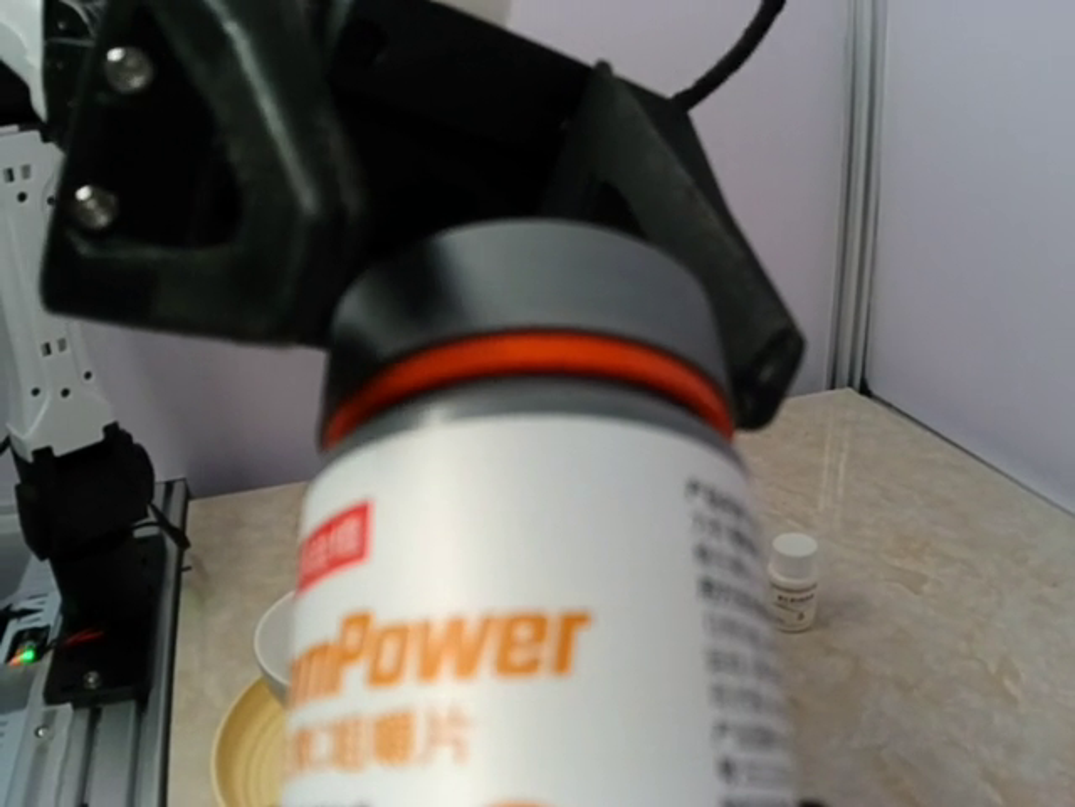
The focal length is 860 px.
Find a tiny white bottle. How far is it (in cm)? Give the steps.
Pixel: (793, 559)
Edge pixels: (792, 533), (792, 631)
Size in pixels = 631 - 533 = 98 px
True size ≈ 6.5 cm
Distance from the camera = focal length × true size / size in pixels = 860 × 6.5 / 98 = 57.0 cm
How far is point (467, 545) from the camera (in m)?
0.069
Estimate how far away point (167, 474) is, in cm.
78.7
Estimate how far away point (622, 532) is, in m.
0.070
